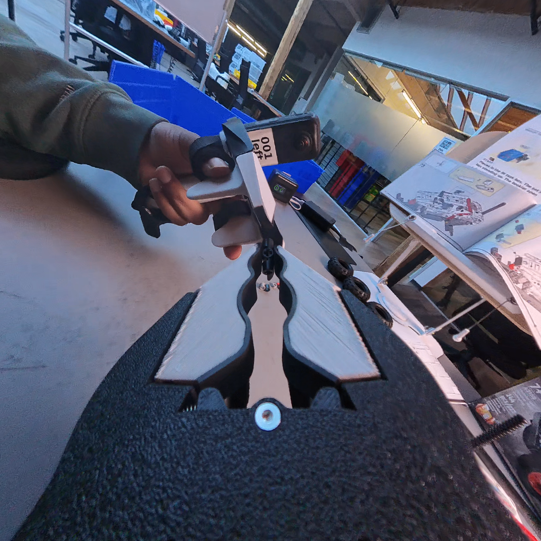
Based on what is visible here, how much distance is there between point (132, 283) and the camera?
0.211 meters

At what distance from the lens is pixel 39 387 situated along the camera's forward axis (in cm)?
13.2

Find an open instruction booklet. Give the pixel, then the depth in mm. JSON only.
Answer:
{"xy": [456, 199], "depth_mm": 397}

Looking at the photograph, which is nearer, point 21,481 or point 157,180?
point 21,481

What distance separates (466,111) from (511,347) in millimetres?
3670

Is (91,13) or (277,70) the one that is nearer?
(91,13)

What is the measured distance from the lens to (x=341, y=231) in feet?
11.432

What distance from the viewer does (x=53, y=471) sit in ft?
0.373

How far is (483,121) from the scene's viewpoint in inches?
130.78

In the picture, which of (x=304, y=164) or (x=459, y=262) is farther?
(x=304, y=164)

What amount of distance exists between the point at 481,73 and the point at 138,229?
4.894 meters

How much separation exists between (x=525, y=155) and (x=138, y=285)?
0.611 metres

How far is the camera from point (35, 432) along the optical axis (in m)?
0.119

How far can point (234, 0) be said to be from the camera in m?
4.799

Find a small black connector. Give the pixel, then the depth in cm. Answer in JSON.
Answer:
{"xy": [267, 261], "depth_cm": 13.2}

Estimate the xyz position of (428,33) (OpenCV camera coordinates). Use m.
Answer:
(2.529, -3.803, 3.641)

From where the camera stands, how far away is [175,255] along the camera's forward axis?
0.870 feet

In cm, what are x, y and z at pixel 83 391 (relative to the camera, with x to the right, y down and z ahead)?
(-11.6, 7.5, 14.0)

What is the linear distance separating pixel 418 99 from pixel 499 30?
105.1 centimetres
